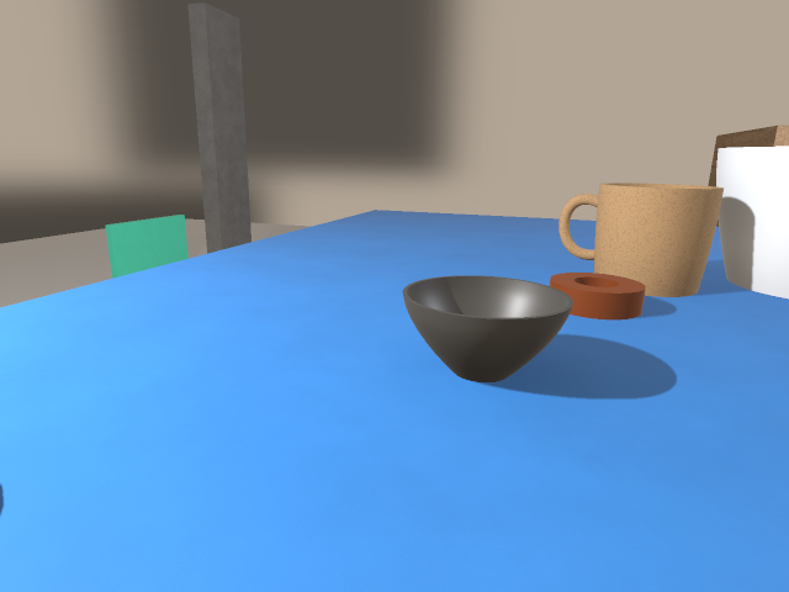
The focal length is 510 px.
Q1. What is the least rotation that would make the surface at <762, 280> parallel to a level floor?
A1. 73°

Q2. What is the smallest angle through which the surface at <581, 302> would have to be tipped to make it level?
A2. 90°

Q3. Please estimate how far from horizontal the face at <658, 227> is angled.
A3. 88°

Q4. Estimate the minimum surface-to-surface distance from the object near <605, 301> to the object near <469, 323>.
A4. 9.2 cm

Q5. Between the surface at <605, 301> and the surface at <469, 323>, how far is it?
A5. 17.5 cm

